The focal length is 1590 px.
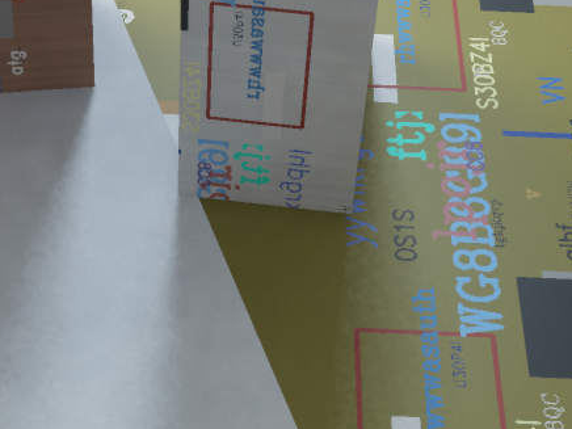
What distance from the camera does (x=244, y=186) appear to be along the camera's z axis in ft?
1.74

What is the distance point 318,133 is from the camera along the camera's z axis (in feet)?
1.68

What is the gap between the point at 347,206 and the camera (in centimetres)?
53.3

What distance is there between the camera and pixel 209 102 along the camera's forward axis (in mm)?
507

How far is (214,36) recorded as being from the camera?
1.601ft

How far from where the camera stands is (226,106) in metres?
0.51

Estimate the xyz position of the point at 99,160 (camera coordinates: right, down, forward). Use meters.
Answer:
(-0.064, -0.019, 0.548)

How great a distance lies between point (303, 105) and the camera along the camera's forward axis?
504 mm

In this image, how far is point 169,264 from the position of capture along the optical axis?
0.52 meters

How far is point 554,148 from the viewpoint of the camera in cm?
56.6
